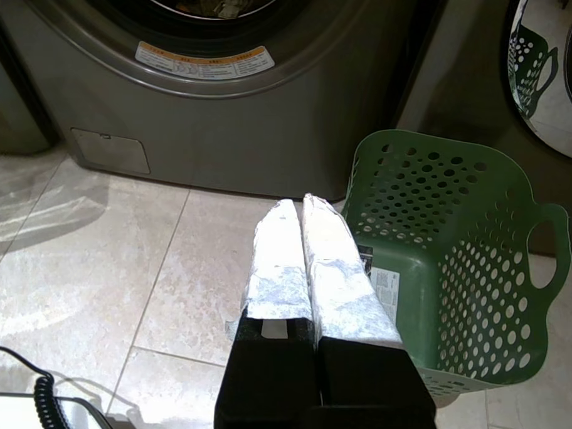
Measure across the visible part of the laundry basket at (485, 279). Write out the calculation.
Physical size ~ 39.0 cm
Edges: (417, 134), (531, 375)
Size in the image = sqrt((531 - 417)**2 + (375 - 134)**2) = 267 px
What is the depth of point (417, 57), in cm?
62.8
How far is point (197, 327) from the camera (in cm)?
80.5
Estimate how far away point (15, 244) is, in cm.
88.8
